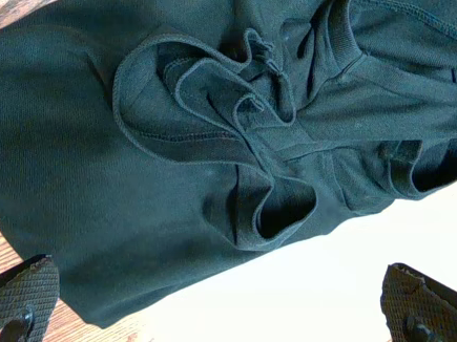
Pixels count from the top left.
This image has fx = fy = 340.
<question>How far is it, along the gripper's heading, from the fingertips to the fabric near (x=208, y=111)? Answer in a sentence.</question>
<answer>Only counting the approach direction, the fabric near (x=208, y=111) is forward of the fingertip plane by 13.0 centimeters.</answer>
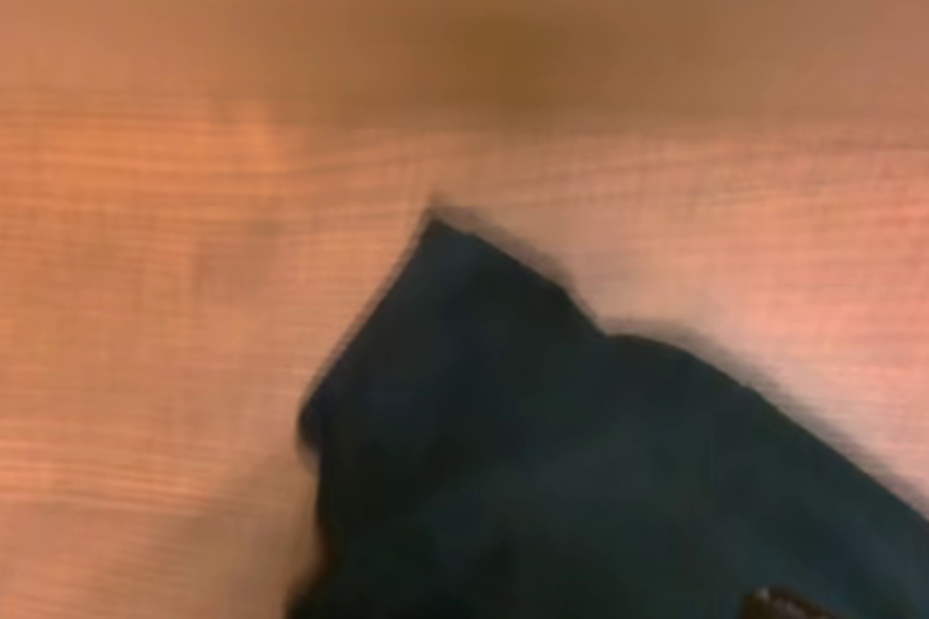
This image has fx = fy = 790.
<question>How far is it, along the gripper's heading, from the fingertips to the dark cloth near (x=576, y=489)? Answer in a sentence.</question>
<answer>Only counting the approach direction, the dark cloth near (x=576, y=489) is forward of the fingertip plane by 13.5 centimeters.</answer>
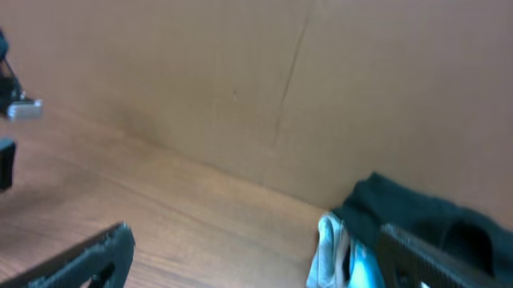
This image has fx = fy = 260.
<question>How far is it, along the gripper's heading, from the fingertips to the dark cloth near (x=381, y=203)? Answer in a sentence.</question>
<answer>Only counting the approach direction, the dark cloth near (x=381, y=203) is forward of the fingertip plane by 23.4 centimeters.</answer>
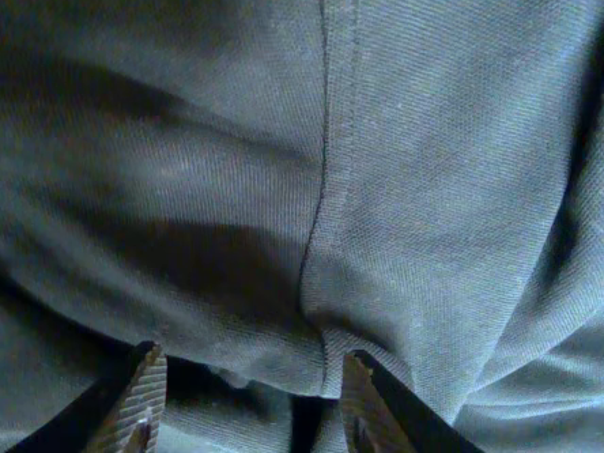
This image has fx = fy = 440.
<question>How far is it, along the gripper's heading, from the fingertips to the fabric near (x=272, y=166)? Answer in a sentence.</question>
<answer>Only counting the approach direction, the fabric near (x=272, y=166) is forward of the fingertip plane by 2.8 centimeters.</answer>
